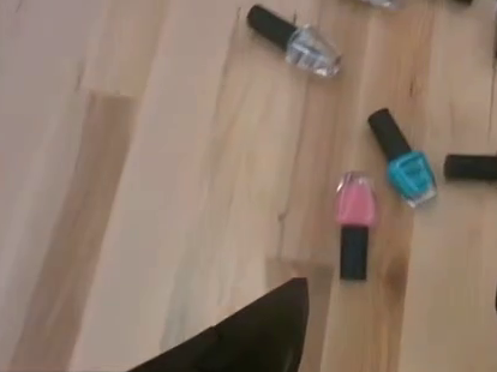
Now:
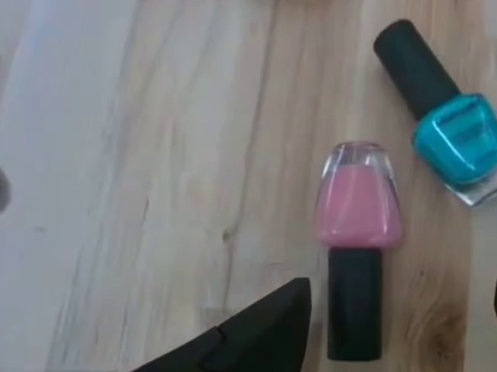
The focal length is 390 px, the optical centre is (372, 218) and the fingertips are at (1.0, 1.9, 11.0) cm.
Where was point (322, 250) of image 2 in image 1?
[337, 227]
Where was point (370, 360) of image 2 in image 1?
[360, 280]
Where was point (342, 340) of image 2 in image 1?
[347, 270]
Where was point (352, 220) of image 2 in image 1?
[353, 212]
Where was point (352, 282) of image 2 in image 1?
[352, 243]
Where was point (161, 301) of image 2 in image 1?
[242, 253]
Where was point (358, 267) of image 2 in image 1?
[355, 236]
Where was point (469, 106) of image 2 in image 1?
[415, 157]
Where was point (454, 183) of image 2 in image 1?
[405, 195]
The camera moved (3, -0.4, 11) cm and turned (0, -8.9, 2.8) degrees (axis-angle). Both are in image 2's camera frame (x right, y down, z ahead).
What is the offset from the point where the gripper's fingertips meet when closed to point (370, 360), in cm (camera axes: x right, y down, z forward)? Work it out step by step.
Match in image 1: (360, 280)
Lens distortion: small
With the camera's turn undone = (360, 280) rotated by (0, 8.9, -2.8) degrees = (424, 280)
Parallax in y = 280 − 360 = -80 px
Pixels from centre = 280 − 218 = 62 px
Depth = (focal length × move down − pixels from centre × move ahead) / parallax = (390 × (-0.4) − 62 × 11) / (-80) = (-156 − 682) / (-80) = -838 / (-80) = 10.5 cm
Right of the camera = (x − centre x) × depth / focal length = (370 − 372) × 10.5 / 390 = -0.1 cm
Down from the camera = (y − centre y) × depth / focal length = (360 − 218) × 10.5 / 390 = 3.8 cm
From the fingertips = (right, down, depth) − fingertips = (-0.1, 3.8, 10.5) − (1.0, 1.9, 11.0) = (-1.1, 1.9, -0.5) cm
Is that point where the fingertips would close? maybe
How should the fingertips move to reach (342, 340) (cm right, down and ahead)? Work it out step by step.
Match in image 1: (347, 270)
Lens distortion: small
With the camera's turn undone = (347, 270) rotated by (0, 8.9, -2.8) degrees = (410, 270)
Parallax in y = 270 − 340 = -70 px
Pixels from centre = 270 − 218 = 52 px
Depth = (focal length × move down − pixels from centre × move ahead) / parallax = (390 × (-0.4) − 52 × 11) / (-70) = (-156 − 572) / (-70) = -728 / (-70) = 10.4 cm
Right of the camera = (x − centre x) × depth / focal length = (342 − 372) × 10.4 / 390 = -0.8 cm
Down from the camera = (y − centre y) × depth / focal length = (340 − 218) × 10.4 / 390 = 3.3 cm
From the fingertips = (right, down, depth) − fingertips = (-0.8, 3.3, 10.4) − (1.0, 1.9, 11.0) = (-1.8, 1.4, -0.6) cm
Is that point where the fingertips would close? maybe
